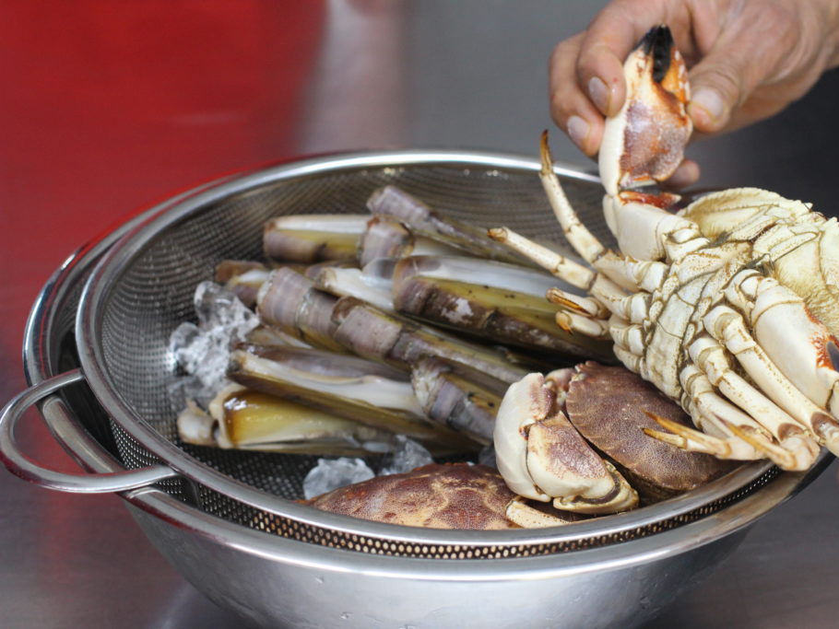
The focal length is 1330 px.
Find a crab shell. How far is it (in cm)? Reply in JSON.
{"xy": [612, 432], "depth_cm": 46.8}
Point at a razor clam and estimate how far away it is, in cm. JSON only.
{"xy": [369, 327], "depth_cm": 54.1}
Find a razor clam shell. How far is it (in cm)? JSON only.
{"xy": [347, 398], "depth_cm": 53.2}
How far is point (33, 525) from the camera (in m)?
0.529
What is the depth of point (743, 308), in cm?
45.2
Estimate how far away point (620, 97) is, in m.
0.547
